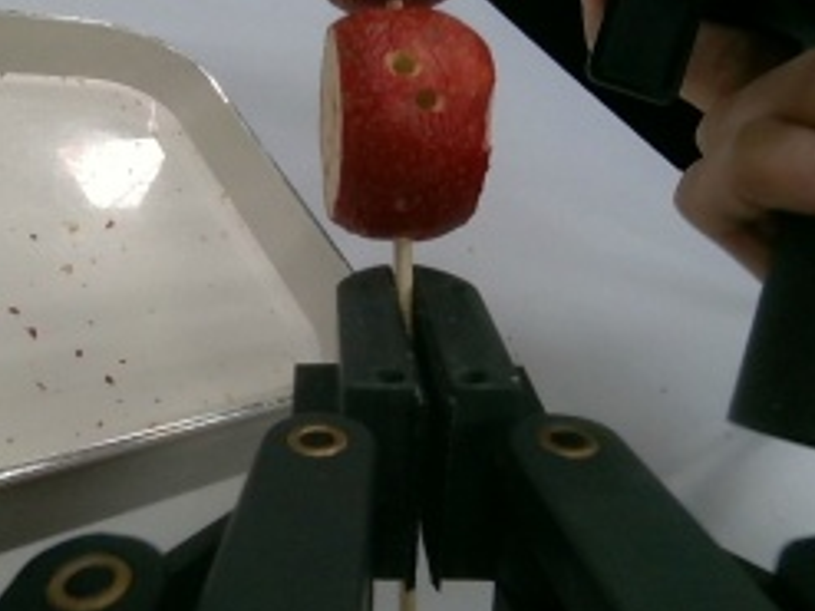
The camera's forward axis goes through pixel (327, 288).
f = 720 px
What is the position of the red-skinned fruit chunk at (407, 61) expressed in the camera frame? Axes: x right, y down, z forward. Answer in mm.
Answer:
(9, -26, 84)
